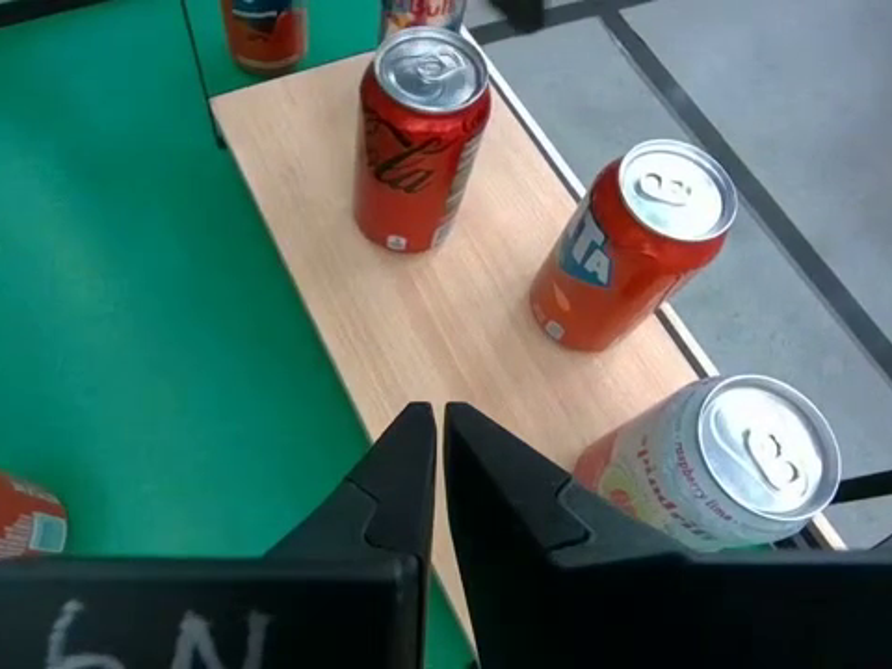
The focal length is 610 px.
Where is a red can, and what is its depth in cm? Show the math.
Location: (422, 91)
Opposite edges: (359, 136), (478, 144)
Apparent size = √((478 - 359)² + (144 - 136)²) = 119 px
Physical size ≈ 6.1 cm
Distance = focal length × physical size / apparent size = 610 × 6.1 / 119 = 31.3 cm
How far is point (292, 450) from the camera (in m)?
0.37
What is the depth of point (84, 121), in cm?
45.9
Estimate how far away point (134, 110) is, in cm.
46.7
